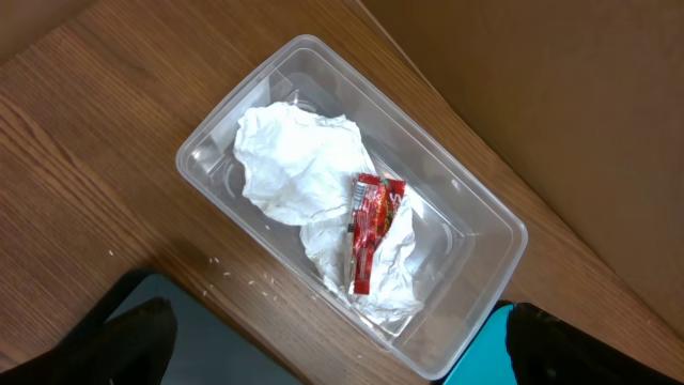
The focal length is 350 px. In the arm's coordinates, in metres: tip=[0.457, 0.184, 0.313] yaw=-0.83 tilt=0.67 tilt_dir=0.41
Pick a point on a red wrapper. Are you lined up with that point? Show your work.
Red wrapper: at (378, 193)
Spot straight below the gripper: (272, 267)
Offset right in the image ≈ 0.114 m
Offset up in the image ≈ 0.087 m
Image right, in the arm's axes = (cos(yaw), sin(yaw)) = (cos(-0.83), sin(-0.83)) = (0.675, -0.738)
Image up, in the arm's axes = (-sin(yaw), cos(yaw)) = (0.738, 0.675)
Move = offset right * image right + offset up * image up = 0.114 * (0.675, -0.738) + 0.087 * (0.738, 0.675) = (0.141, -0.025) m
Target = tip + move = (0.457, 0.184) + (0.141, -0.025) = (0.598, 0.159) m
Length of the move = sqrt(0.141^2 + (-0.025)^2) = 0.143 m
Lined up (within 0.02 m)? 0.143 >= 0.02, so no
